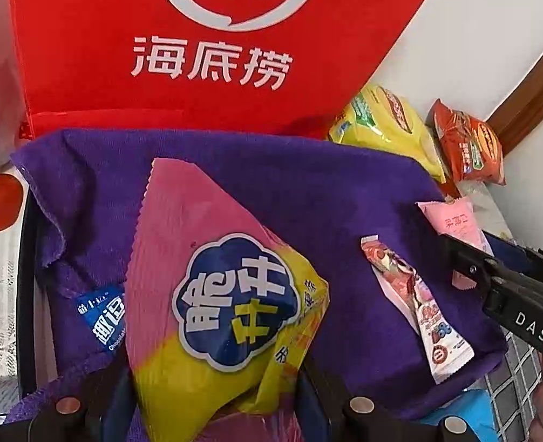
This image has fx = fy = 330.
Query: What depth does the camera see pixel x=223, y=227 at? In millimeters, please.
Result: 100 mm
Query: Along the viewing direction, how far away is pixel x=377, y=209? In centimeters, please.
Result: 28.4 cm
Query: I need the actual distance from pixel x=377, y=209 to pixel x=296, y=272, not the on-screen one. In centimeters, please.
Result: 20.2 cm
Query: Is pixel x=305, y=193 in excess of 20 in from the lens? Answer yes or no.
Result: No
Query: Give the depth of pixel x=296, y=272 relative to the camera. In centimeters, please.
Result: 10.2 cm
